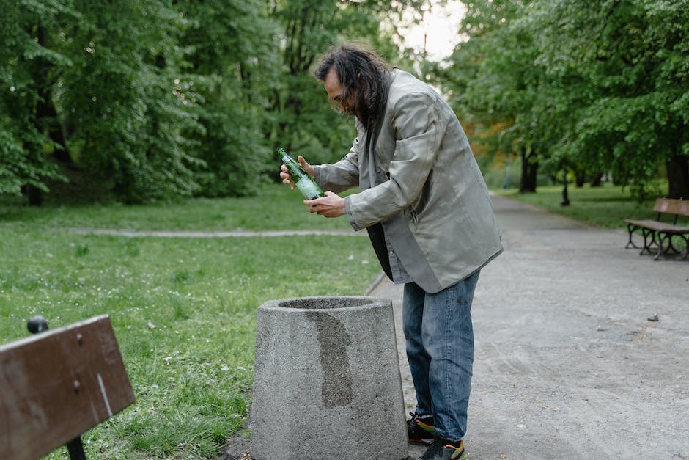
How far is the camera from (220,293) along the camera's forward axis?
8094 mm

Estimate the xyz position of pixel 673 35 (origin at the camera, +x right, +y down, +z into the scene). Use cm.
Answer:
(660, -390, 1421)

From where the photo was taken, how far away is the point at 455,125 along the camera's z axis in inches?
134

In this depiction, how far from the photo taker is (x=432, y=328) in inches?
137

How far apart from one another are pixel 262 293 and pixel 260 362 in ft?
15.5

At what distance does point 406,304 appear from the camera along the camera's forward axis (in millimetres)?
3768

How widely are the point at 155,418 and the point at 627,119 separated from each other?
13.1 metres

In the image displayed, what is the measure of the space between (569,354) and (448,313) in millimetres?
2766

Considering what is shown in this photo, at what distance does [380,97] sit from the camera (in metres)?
3.37

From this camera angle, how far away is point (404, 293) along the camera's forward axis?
3.79m

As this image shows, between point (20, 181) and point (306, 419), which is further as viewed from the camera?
point (20, 181)

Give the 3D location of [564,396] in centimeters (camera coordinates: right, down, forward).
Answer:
(147, 111, 471)

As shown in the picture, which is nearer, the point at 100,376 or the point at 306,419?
the point at 100,376

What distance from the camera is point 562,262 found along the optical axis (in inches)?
456

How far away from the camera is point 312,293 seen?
808cm

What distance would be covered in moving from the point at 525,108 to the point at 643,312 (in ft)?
47.6

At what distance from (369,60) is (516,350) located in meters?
3.40

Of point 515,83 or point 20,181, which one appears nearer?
point 20,181

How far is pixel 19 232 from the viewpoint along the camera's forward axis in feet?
46.4

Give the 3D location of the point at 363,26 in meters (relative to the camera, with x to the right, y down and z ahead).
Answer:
(0.97, -10.15, 35.25)

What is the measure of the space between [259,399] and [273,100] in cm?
3781

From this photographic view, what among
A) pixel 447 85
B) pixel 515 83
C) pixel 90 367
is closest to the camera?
pixel 90 367

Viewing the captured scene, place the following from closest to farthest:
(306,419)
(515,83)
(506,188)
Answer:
(306,419) → (515,83) → (506,188)
